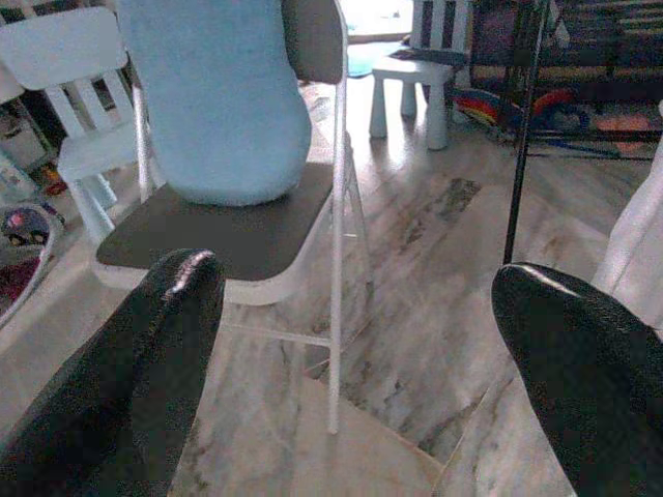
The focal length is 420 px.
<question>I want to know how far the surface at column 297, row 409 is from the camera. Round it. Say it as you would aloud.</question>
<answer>eighty-nine centimetres</answer>
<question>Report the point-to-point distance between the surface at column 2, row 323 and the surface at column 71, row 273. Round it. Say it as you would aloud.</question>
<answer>twenty-two centimetres</answer>
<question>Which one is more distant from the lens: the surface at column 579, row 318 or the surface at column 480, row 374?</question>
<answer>the surface at column 480, row 374</answer>
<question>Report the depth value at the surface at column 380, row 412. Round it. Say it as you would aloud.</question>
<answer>eighty-six centimetres</answer>
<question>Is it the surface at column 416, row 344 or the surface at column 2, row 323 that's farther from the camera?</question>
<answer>the surface at column 2, row 323</answer>
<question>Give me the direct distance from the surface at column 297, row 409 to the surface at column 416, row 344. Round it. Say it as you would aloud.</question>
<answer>thirty centimetres</answer>
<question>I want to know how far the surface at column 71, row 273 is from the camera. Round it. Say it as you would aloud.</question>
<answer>one hundred thirty-four centimetres</answer>
